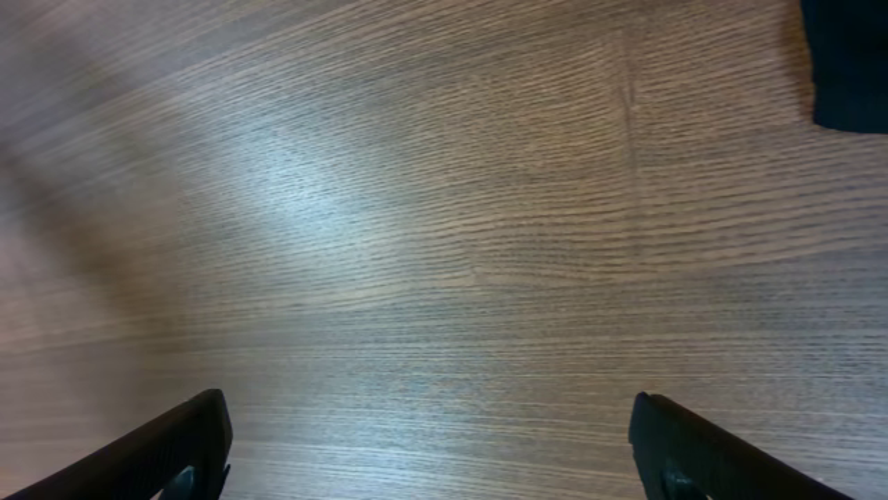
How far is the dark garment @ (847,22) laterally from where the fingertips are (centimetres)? Right 13.8 cm
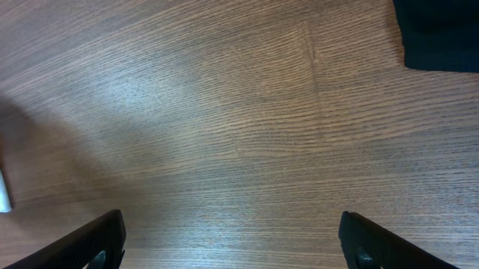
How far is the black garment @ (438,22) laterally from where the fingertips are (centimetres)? Right 13.2 cm
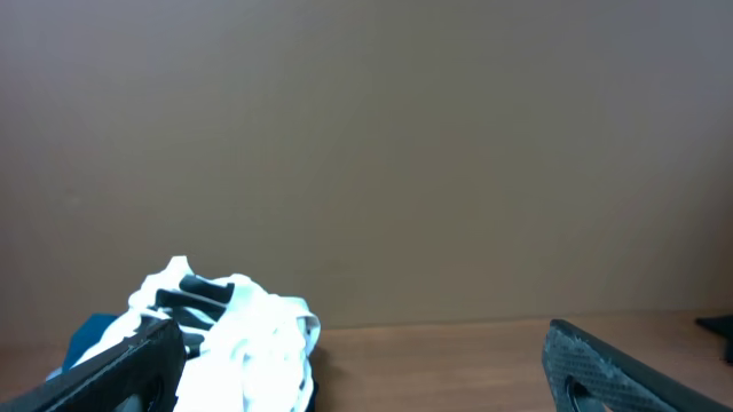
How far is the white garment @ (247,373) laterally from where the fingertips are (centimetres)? Left 12.5 cm
